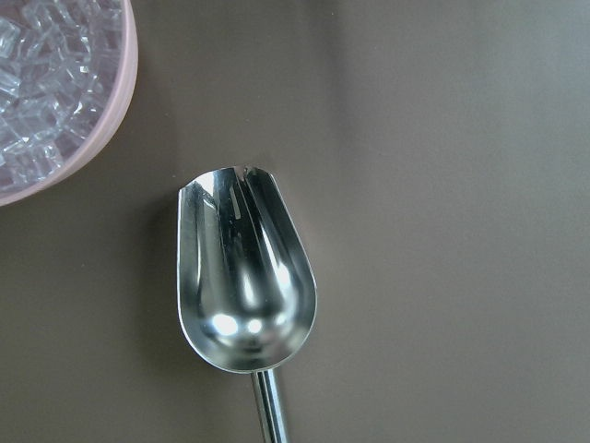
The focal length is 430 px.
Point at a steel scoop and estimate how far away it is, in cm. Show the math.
Position in the image: (246, 285)
Endpoints: (178, 304), (315, 304)
Apparent size = 315 - 178 = 137 px
Real size: about 9.8 cm
Depth = focal length * real size / apparent size = 430 * 9.8 / 137 = 30.8 cm
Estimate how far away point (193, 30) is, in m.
0.326
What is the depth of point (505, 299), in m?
0.351
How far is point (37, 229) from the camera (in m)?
0.331
